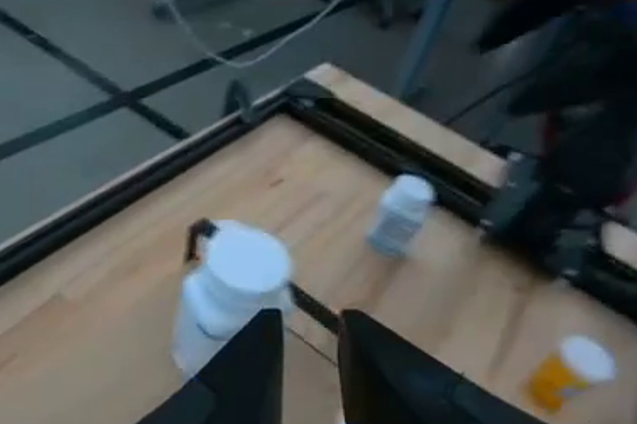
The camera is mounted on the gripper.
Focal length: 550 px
Prompt: which way does the white cap at (585, 355) need to move to get to the white bottle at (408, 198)? left or right?
Response: left

Prompt: In the image, going from the white bottle to the white cap at (585, 355), is the direction up or down?
Response: down

Prompt: is the white bottle too wide for a gripper opening of 26 millimetres?
Response: Yes

